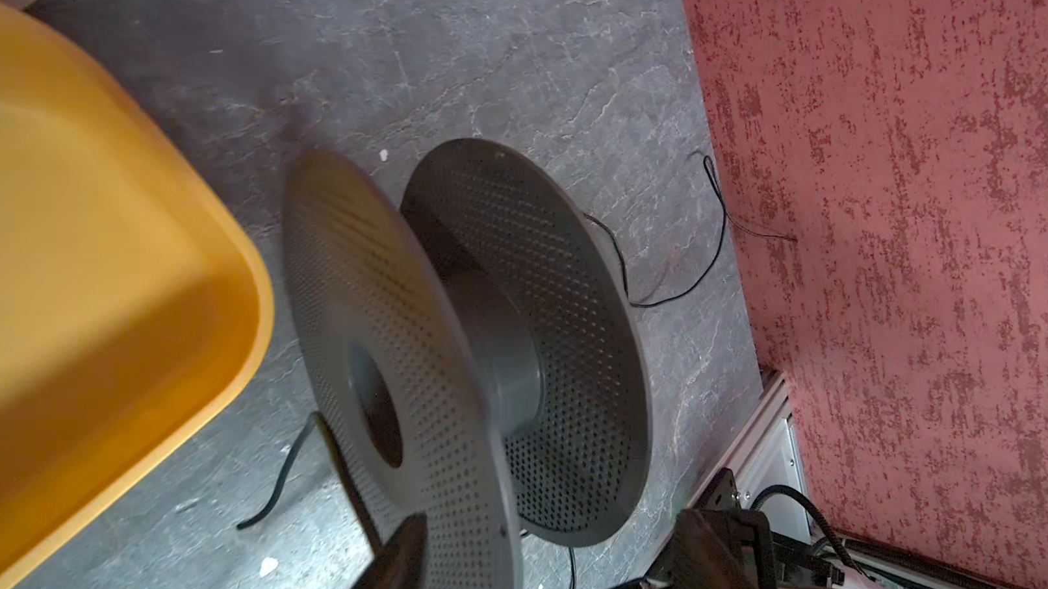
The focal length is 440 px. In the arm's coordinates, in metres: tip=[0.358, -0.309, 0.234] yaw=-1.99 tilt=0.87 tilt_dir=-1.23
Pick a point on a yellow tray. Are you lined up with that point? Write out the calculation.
Yellow tray: pixel (102, 299)
Where the gripper would land, going straight down: (302, 406)
Error right in the picture ≈ -0.086 m
Error up in the picture ≈ 0.056 m
Picture right, in the arm's axes = (cos(yaw), sin(yaw)) = (cos(-1.99), sin(-1.99)) = (-0.407, -0.913)
Picture up, in the arm's axes = (-sin(yaw), cos(yaw)) = (0.913, -0.407)
Move = error right × picture right + error up × picture up = -0.086 × (-0.407, -0.913) + 0.056 × (0.913, -0.407) = (0.086, 0.056) m
Goal = tip + move = (0.358, -0.309) + (0.086, 0.056) = (0.444, -0.253) m
Length of the move = √(0.086² + 0.056²) = 0.103 m
Lined up (within 0.02 m)? 0.103 ≥ 0.02, so no
